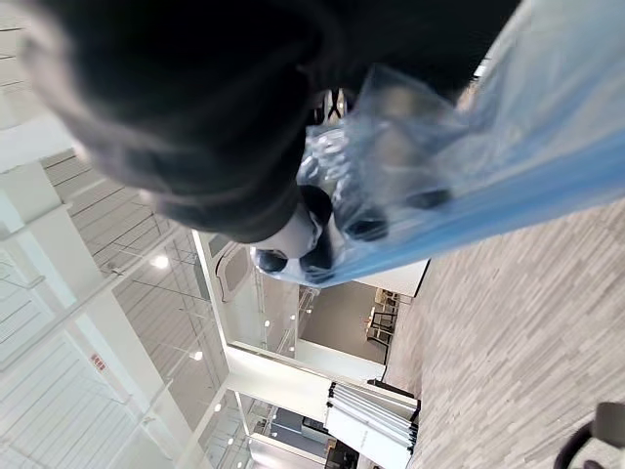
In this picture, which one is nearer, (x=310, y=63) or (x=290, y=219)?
(x=310, y=63)

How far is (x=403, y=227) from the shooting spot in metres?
0.105

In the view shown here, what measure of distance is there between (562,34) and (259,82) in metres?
0.108

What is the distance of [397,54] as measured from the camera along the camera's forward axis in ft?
0.233

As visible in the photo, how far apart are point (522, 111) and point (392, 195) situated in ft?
0.156

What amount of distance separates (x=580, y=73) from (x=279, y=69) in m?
0.102

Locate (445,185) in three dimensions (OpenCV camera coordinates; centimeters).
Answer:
(4.7, -2.0, 9.9)

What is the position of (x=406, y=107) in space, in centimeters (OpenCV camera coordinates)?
(3.0, -3.8, 8.6)

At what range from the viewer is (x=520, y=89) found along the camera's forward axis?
0.101 metres

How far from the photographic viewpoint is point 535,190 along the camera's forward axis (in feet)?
0.321

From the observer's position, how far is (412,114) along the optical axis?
0.289 ft

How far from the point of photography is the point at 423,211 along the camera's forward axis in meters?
0.102

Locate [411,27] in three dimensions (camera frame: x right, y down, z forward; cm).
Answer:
(2.3, -4.5, 6.6)

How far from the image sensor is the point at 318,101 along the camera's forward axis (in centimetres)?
7.0

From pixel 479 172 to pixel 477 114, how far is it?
0.055 feet

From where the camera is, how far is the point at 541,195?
97 mm

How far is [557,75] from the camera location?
100mm

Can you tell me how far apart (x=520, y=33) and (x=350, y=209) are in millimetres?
76

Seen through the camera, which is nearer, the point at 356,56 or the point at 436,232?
the point at 356,56

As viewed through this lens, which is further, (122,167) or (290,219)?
(290,219)
